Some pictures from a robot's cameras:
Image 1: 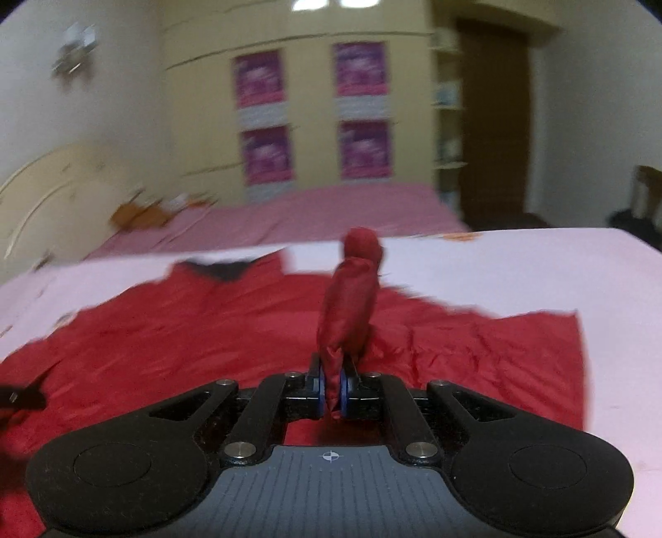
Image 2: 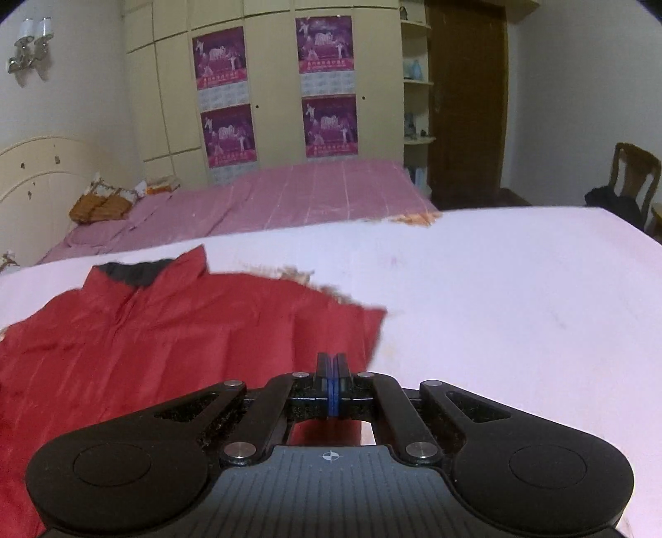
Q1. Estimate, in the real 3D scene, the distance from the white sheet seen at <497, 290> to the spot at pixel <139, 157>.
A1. 8.6 feet

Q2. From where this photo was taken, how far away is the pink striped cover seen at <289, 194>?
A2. 4.4 feet

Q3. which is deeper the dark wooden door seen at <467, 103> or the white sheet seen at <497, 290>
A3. The dark wooden door

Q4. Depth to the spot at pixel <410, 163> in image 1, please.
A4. 7.1 feet

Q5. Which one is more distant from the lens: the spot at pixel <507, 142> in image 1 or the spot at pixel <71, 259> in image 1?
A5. The spot at pixel <507, 142> in image 1

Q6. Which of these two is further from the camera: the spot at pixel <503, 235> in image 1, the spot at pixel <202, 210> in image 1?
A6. The spot at pixel <202, 210> in image 1

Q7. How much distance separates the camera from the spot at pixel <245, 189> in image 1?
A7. 7.6 feet

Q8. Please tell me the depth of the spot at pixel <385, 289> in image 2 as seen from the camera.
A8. 0.9 feet

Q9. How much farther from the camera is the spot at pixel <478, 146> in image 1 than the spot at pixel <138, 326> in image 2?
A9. 6.7 feet

